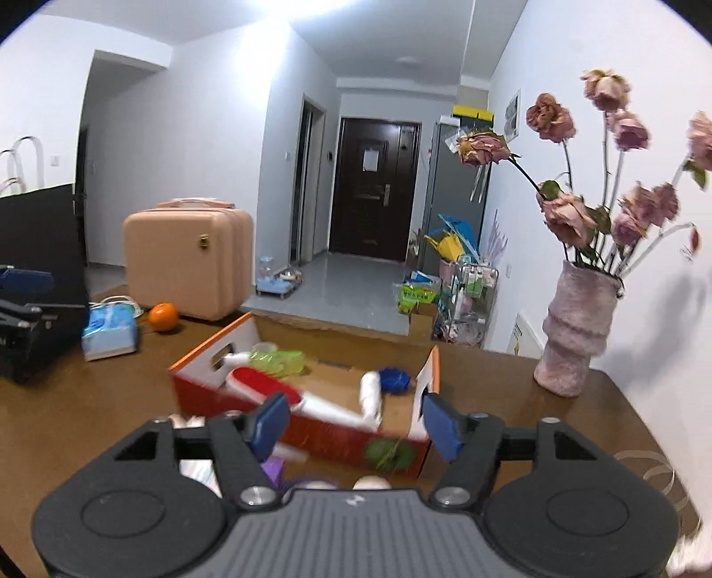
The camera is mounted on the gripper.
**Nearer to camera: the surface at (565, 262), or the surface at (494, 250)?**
surface at (565, 262)

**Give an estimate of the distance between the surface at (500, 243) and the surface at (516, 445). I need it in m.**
2.15

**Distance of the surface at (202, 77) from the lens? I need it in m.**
2.24

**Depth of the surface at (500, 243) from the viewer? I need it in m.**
1.97

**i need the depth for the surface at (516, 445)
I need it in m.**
0.08

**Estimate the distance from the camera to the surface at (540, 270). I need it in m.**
1.24

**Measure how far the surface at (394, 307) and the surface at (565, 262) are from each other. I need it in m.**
2.54

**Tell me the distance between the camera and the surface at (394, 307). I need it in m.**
3.02

